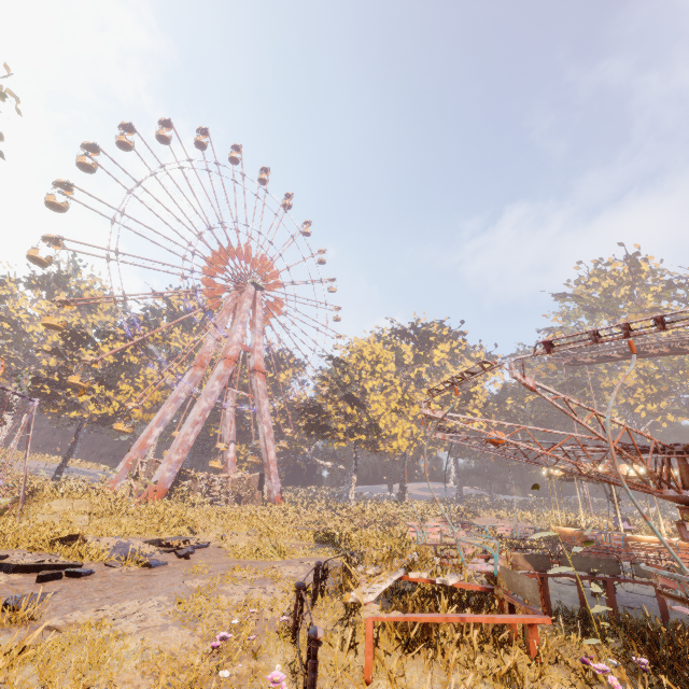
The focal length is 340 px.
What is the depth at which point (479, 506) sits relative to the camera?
2598 inches

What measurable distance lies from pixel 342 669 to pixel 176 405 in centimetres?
3994

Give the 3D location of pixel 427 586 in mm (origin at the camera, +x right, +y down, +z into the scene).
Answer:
(1960, 5678, 8094)

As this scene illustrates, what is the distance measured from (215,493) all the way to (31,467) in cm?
2604

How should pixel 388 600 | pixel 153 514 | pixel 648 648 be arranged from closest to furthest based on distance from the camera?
pixel 648 648 < pixel 388 600 < pixel 153 514

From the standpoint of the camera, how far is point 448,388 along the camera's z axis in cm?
618

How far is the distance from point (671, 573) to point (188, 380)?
43465mm

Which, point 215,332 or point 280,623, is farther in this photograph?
point 215,332

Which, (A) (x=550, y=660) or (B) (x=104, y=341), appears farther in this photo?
(B) (x=104, y=341)

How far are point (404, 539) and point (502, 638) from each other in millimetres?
11051

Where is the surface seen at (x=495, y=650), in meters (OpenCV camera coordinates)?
(2.30, 4.65, 5.23)

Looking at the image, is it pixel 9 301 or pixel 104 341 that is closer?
pixel 104 341

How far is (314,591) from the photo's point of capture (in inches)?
268

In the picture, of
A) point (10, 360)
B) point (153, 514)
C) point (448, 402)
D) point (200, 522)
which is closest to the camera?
point (200, 522)

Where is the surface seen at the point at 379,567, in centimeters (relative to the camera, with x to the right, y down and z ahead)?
(70, 449, 692)

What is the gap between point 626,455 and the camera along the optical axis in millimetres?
5562

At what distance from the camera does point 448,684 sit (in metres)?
4.28

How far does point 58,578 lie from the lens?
827 cm

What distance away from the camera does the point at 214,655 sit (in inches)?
176

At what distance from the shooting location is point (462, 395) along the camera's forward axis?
5309 cm

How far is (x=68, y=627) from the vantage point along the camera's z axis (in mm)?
5480

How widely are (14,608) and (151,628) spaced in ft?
11.0

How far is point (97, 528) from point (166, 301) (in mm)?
58685
